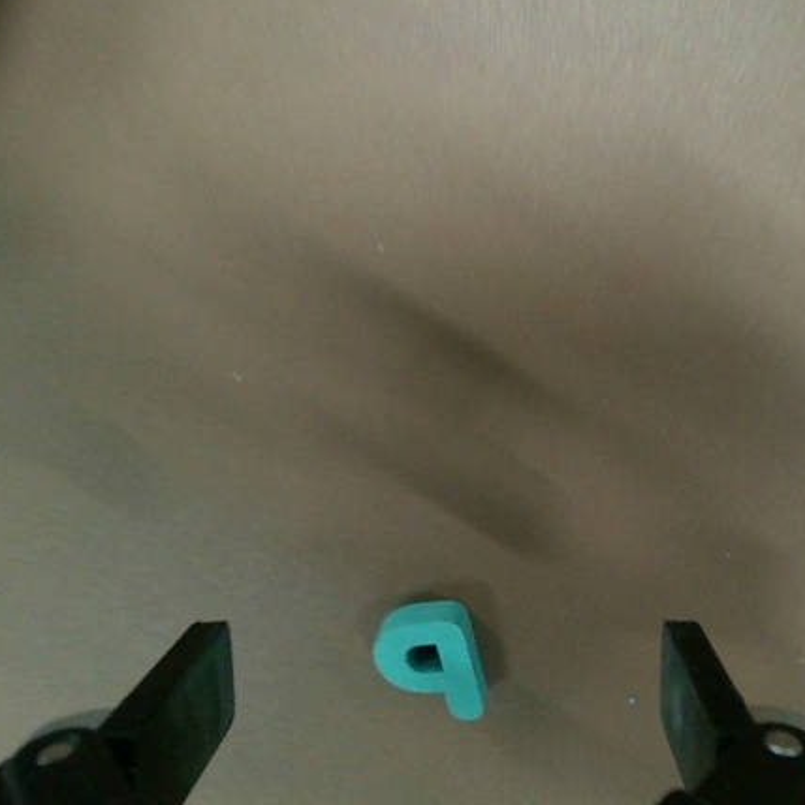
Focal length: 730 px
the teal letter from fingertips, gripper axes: left by 8 mm / down by 17 mm / forward by 26 mm
